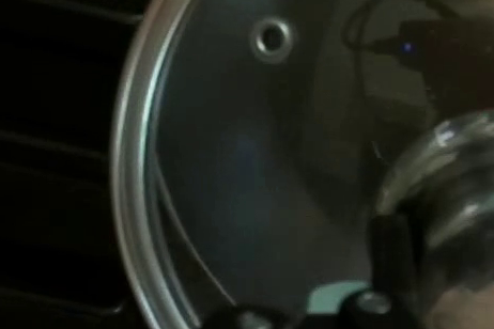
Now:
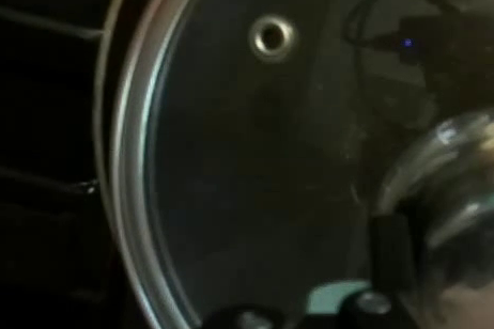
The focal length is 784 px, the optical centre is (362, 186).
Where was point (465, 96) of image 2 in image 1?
moved
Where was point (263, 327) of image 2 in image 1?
on the gripper
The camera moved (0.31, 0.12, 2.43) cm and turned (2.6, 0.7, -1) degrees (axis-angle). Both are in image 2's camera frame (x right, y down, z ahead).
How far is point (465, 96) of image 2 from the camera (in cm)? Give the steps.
Match in image 1: it moved, so can't triangulate
Depth by eye ≈ 18.6 cm
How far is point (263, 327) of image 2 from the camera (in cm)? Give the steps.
Match in image 1: it moves with the camera, so can't triangulate
Depth by eye ≈ 11.7 cm
